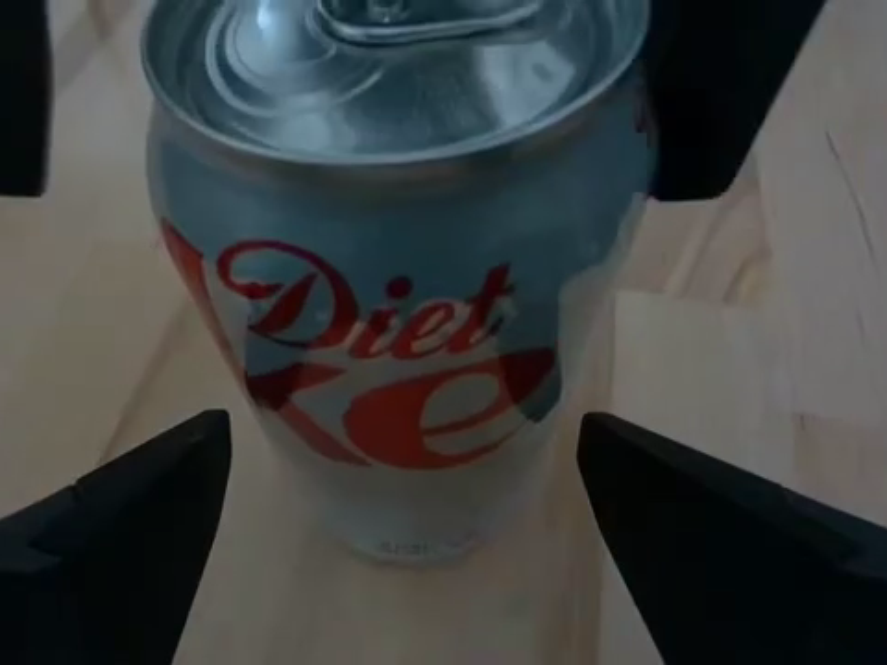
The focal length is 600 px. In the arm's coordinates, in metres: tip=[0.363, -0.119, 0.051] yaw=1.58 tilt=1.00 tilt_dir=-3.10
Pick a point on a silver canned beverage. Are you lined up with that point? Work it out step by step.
Silver canned beverage: at (401, 146)
Going straight down, the gripper lands at: (410, 441)
Error right in the picture ≈ -0.002 m
Error up in the picture ≈ -0.002 m
Picture right, in the arm's axes = (cos(yaw), sin(yaw)) = (cos(1.58), sin(1.58)) = (-0.009, 1.000)
Picture up, in the arm's axes = (-sin(yaw), cos(yaw)) = (-1.000, -0.009)
Move = error right × picture right + error up × picture up = -0.002 × (-0.009, 1.000) + (-0.002) × (-1.000, -0.009) = (0.002, -0.002) m
Target = tip + move = (0.363, -0.119) + (0.002, -0.002) = (0.365, -0.121) m
Length of the move = √(0.002² + (-0.002)²) = 0.003 m
Lined up (within 0.02 m)? 0.003 < 0.02, so yes
